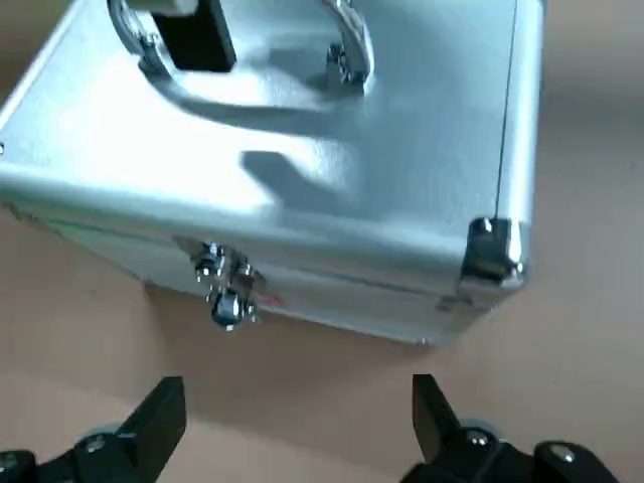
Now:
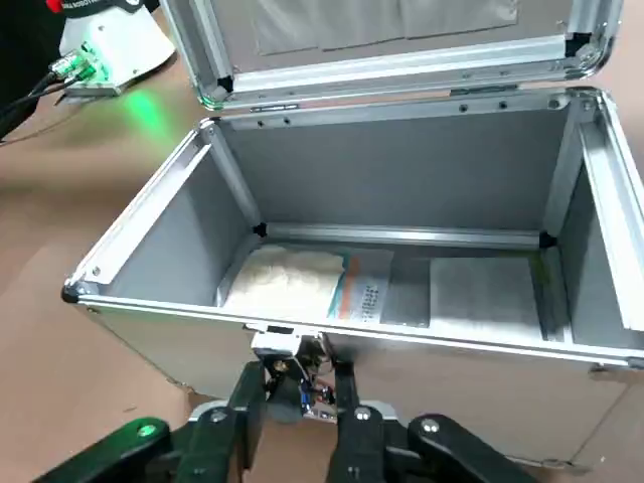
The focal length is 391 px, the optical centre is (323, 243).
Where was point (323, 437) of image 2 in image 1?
[259, 319]
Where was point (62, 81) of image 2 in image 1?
out of view
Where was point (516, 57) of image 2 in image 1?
out of view
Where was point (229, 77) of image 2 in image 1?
out of view
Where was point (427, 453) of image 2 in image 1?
on the gripper
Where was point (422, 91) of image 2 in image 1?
hidden
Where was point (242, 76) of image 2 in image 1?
out of view
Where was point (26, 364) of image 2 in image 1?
out of view
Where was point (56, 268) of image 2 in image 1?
out of view
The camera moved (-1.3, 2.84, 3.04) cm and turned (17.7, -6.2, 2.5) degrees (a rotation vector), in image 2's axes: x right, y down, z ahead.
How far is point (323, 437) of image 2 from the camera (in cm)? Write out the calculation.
Match in image 1: (259, 319)
Lens distortion: small
With the camera's turn undone = (259, 319) rotated by (-17.7, 6.2, -2.5) degrees = (304, 457)
Shift in y = 457 - 437 = 20 px
Pixels from centre = 457 - 243 = 214 px
Depth = (focal length × move down - pixels from centre × move ahead) / shift = (391 × 2.84 - 214 × 3.04) / 20 = (1110.44 - 650.56) / 20 = 459.88 / 20 = 23.0 cm
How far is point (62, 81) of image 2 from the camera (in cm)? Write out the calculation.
Match in image 1: out of view, so can't triangulate
Estimated depth ≈ 68.0 cm
